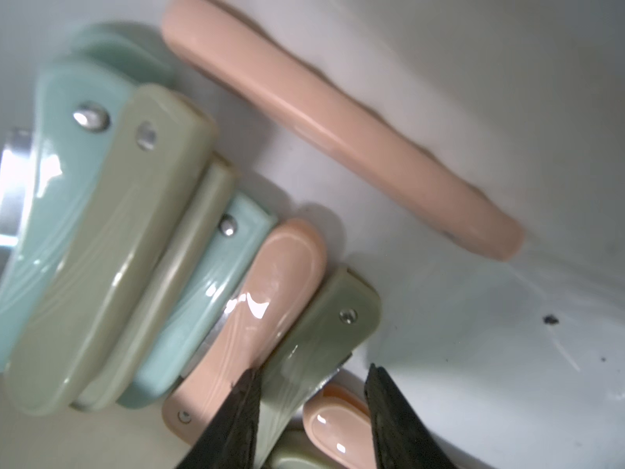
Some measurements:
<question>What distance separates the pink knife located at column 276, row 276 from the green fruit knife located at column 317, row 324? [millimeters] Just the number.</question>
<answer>23</answer>
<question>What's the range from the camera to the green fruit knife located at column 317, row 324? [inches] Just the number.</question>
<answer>3.7</answer>
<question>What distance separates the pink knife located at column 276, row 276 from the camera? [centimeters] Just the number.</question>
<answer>8.7</answer>
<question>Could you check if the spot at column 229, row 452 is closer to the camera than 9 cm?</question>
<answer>Yes.</answer>
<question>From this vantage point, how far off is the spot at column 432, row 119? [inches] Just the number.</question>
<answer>3.2</answer>
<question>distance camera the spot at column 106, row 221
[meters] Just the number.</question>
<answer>0.068</answer>
